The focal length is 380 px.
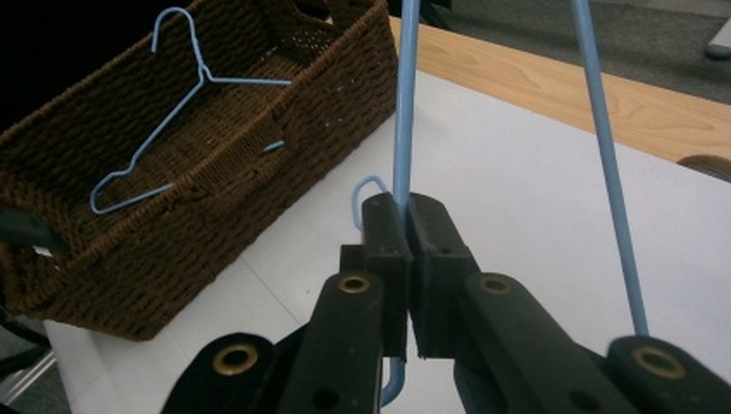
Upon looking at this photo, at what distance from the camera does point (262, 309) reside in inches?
13.30

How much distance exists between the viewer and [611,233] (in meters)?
0.285

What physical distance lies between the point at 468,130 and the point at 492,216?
0.104 metres

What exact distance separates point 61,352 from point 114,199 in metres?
0.187

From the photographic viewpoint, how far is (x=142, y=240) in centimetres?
29.3

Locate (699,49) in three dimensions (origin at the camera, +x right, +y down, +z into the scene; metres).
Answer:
(1.038, -0.488, 1.158)

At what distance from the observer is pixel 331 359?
2.10 inches

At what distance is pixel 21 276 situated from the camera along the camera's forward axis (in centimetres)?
28.5

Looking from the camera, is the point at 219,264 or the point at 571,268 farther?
the point at 219,264

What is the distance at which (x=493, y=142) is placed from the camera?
36.2cm

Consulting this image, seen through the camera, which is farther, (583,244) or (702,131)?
(702,131)

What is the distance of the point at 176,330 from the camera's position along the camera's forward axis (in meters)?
0.351

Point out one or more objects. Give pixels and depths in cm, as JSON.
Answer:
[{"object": "brown wicker basket", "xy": [214, 207], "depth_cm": 32.2}]

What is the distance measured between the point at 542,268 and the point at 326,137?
0.746 feet

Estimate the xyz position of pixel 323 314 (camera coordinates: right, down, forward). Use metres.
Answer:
(-0.007, 0.018, 0.064)

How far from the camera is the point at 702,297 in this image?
0.247 m

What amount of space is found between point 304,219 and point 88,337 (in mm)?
247

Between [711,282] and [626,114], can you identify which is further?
[626,114]
